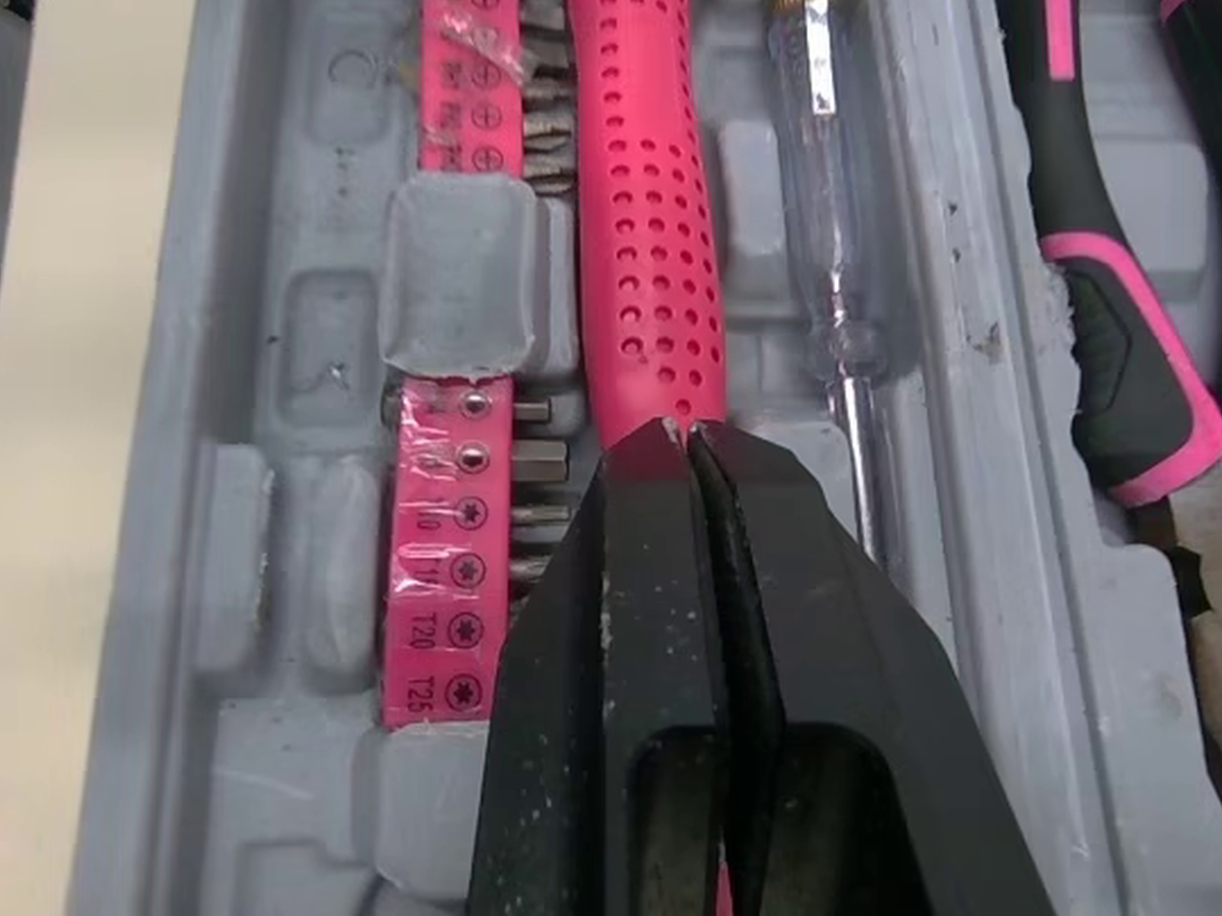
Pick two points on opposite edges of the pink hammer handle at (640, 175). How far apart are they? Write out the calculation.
True size ≈ 2.0 cm
Edge pixels: (578, 180), (703, 172)
Apparent size = √((703 - 578)² + (180 - 172)²) = 125 px
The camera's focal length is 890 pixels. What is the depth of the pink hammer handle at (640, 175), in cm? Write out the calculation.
Distance from the camera = focal length × true size / apparent size = 890 × 2.0 / 125 = 14.2 cm
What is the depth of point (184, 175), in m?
0.132
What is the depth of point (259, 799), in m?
0.115
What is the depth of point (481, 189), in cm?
13.6
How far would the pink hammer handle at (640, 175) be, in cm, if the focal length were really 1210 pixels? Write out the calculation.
Distance from the camera = focal length × true size / apparent size = 1210 × 2.0 / 125 = 19.4 cm
